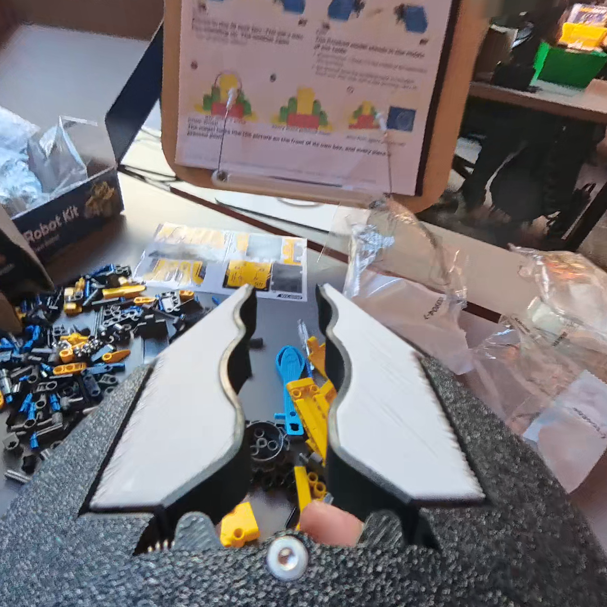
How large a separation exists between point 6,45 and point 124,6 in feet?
0.668

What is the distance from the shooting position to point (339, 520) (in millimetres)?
195

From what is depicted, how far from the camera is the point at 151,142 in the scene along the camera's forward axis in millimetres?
668

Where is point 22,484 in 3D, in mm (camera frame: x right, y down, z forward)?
(-181, 117, 219)

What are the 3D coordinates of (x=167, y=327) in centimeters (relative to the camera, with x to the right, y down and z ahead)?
(-12.4, 2.4, 32.2)

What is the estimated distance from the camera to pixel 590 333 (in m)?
0.336

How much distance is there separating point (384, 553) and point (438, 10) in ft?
1.708

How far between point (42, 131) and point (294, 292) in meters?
0.405

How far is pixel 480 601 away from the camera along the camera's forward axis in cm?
4.6

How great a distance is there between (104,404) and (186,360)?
0.85 inches

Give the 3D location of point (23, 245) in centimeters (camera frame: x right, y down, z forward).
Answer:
(-19.5, -3.9, 24.7)

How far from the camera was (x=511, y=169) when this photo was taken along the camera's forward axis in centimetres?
189.1

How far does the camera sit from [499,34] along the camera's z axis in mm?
1440

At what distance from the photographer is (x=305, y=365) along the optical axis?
0.323m

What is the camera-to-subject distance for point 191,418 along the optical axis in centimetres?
7.6

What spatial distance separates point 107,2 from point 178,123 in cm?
28.3

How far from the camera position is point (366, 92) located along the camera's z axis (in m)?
0.427

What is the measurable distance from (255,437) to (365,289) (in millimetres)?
150
